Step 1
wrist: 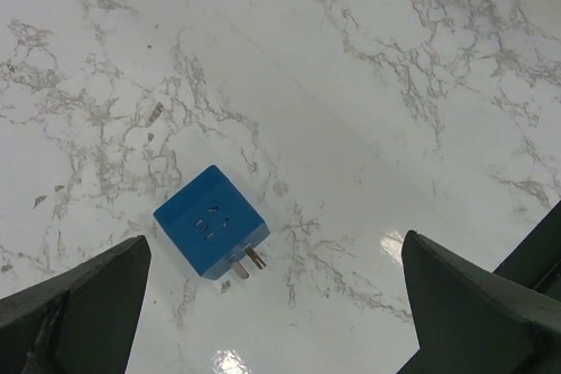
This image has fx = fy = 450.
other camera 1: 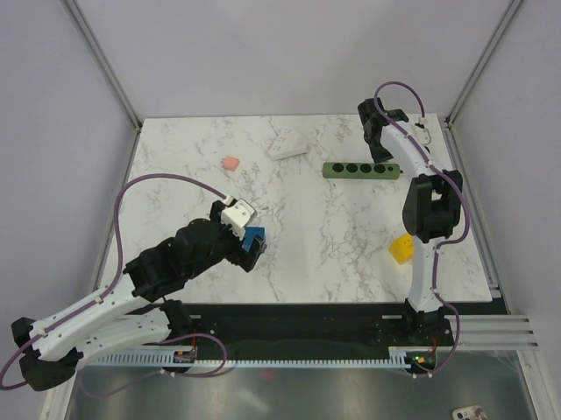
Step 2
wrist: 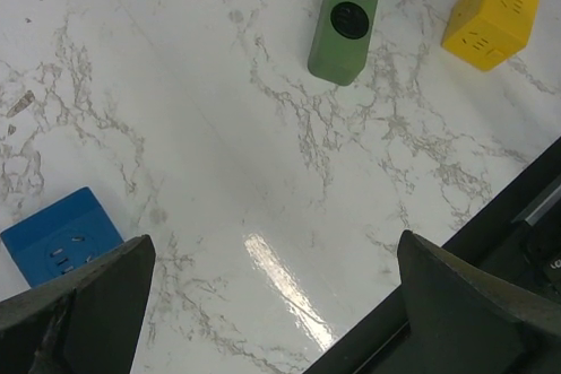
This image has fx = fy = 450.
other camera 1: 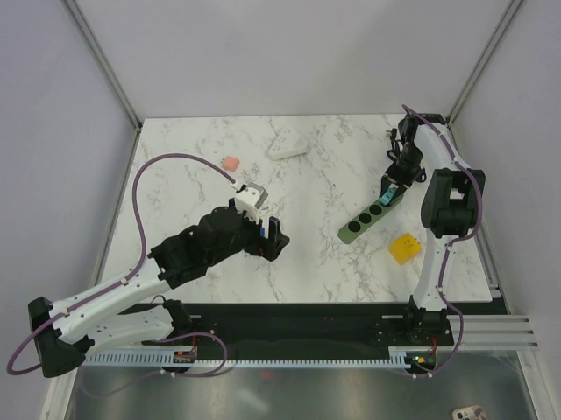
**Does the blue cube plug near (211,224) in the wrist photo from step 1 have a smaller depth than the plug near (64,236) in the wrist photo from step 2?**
no

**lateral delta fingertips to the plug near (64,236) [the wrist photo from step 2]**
left: 13.1 cm

